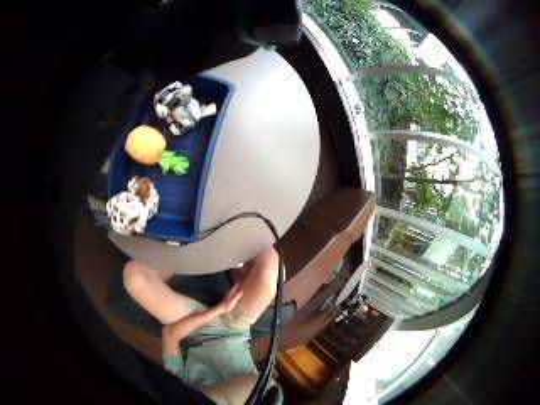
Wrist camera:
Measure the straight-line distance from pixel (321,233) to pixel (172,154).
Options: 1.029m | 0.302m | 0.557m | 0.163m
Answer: 1.029m
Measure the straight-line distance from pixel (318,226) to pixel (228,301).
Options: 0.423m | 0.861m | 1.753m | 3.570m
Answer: 0.861m
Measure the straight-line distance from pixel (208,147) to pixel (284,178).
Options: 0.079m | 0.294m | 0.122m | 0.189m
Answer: 0.294m
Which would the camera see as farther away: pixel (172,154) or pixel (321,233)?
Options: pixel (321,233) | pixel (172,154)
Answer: pixel (321,233)
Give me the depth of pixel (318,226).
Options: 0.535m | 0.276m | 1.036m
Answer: 1.036m
